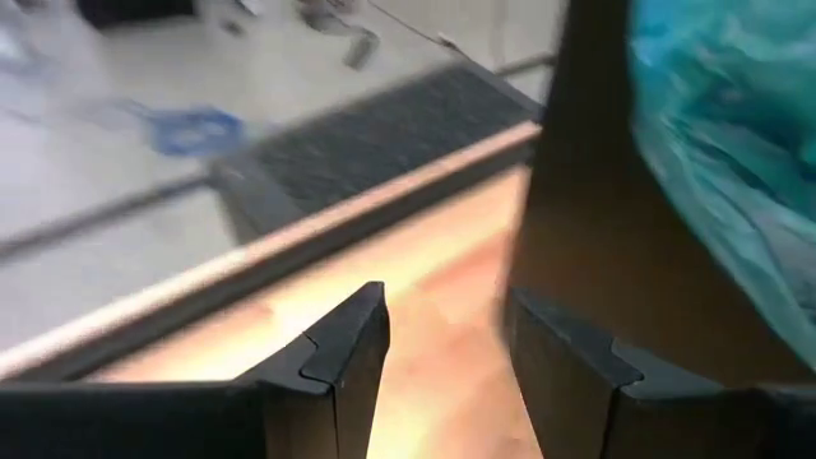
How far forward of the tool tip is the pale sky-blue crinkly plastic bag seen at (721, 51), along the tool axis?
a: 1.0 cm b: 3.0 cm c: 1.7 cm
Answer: b: 3.0 cm
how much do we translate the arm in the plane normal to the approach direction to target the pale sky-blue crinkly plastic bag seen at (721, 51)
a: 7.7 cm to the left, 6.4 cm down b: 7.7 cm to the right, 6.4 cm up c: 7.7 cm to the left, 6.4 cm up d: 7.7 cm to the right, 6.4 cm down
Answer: b: 7.7 cm to the right, 6.4 cm up
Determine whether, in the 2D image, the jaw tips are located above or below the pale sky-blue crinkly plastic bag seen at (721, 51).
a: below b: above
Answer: a: below
